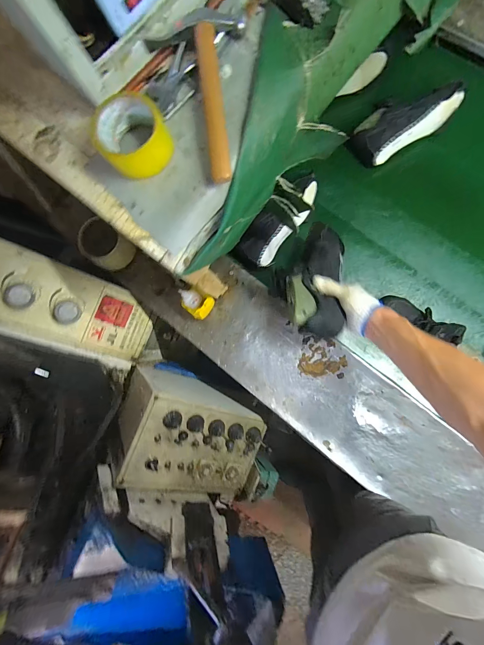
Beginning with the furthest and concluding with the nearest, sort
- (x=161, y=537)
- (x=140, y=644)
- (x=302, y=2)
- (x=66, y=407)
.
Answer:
(x=66, y=407)
(x=161, y=537)
(x=140, y=644)
(x=302, y=2)

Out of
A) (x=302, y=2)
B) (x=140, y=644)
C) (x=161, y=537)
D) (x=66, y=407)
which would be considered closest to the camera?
(x=302, y=2)

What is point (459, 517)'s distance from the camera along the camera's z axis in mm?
618

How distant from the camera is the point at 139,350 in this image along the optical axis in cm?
83.5

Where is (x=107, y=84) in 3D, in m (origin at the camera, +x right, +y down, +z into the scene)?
(-0.187, -0.330, 0.408)

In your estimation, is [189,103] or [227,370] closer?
[189,103]

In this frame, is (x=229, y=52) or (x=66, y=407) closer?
(x=229, y=52)

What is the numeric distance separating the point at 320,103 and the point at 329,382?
54.5cm

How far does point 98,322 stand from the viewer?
774mm

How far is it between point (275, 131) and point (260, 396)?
1.778 feet

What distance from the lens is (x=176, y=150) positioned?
0.421 meters

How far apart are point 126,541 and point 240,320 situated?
50.9cm

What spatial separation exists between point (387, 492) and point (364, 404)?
197 millimetres

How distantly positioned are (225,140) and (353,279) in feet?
1.613

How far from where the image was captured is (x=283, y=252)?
0.760m

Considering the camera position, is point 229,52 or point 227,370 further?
point 227,370

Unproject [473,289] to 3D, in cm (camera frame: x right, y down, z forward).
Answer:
(54.9, -7.8, 69.8)

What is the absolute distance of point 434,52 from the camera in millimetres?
745

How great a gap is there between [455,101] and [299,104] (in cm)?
54.1

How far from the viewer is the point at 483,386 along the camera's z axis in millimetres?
364

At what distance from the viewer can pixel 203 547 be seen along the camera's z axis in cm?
57.5

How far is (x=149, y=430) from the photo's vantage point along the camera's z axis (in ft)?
2.137

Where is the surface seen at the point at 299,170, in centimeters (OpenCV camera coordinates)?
(14.5, -38.3, 74.0)
